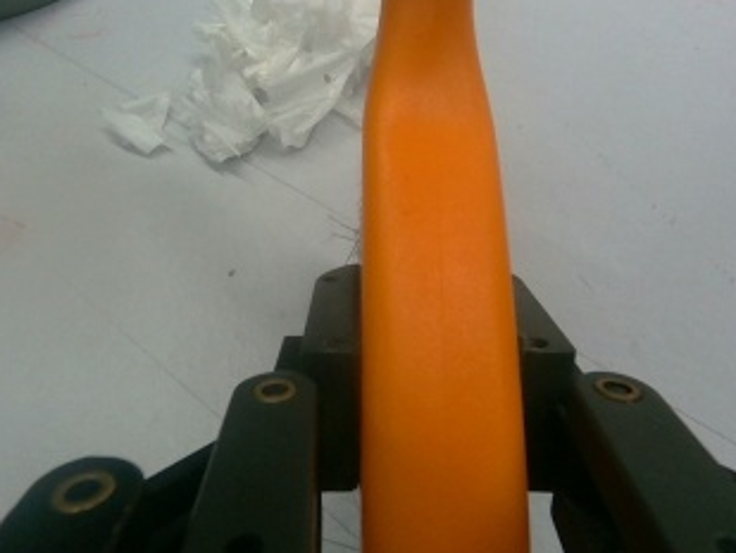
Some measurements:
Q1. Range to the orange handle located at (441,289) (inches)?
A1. 3.0 inches.

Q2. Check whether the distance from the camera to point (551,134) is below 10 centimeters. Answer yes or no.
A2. No.

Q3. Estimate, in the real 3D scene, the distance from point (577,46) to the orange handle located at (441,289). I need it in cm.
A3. 23.4 centimeters.

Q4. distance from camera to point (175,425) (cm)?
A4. 18.3 centimeters.

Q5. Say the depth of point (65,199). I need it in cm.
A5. 24.3 centimeters.

